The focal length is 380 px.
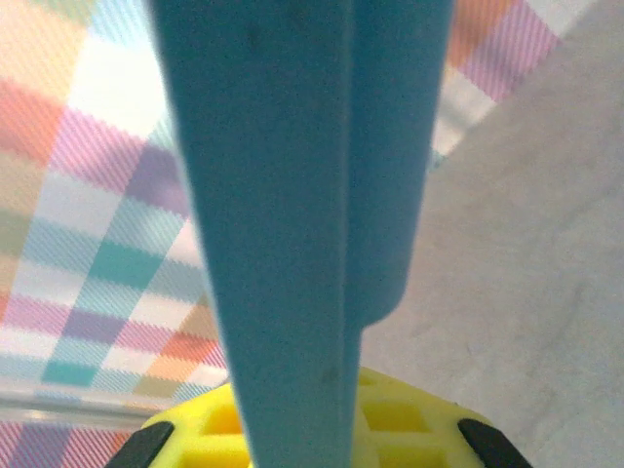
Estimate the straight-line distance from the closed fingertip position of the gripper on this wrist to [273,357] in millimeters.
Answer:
49

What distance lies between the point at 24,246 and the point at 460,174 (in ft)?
1.958

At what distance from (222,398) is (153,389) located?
35.33 inches

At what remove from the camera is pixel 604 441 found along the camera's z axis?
0.923ft

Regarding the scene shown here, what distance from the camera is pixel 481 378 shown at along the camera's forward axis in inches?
14.71

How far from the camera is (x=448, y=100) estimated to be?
464mm

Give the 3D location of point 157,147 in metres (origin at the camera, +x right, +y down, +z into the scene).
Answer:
(-0.179, -0.105, 0.455)

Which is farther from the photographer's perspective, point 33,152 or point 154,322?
point 154,322

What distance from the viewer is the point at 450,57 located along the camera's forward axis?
43.0 cm

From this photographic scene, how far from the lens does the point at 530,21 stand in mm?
414

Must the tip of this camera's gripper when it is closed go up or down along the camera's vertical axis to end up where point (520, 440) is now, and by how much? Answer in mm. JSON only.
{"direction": "down", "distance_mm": 141}

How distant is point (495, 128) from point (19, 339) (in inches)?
32.53

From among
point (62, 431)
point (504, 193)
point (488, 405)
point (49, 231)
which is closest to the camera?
point (488, 405)

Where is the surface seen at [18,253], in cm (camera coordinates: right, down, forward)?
(-40.9, 2.6, 53.6)

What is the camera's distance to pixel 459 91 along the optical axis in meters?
0.458

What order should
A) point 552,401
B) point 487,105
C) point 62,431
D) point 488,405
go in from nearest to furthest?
point 552,401
point 488,405
point 487,105
point 62,431

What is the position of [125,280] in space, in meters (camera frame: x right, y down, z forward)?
(-0.287, 0.071, 0.600)

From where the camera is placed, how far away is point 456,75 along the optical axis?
444 mm

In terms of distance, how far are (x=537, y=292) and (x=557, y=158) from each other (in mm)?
139

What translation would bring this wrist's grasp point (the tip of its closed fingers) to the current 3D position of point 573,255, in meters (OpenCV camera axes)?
(0.238, -0.017, 0.249)

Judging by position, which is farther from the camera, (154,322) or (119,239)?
(154,322)

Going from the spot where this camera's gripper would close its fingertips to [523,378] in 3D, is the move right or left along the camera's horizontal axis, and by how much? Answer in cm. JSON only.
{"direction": "right", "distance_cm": 19.3}

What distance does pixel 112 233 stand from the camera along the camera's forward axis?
53.4cm

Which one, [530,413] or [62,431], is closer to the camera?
[530,413]

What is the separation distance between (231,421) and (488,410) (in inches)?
14.50

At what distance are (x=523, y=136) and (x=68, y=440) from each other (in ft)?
3.264

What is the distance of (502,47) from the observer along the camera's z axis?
0.429m
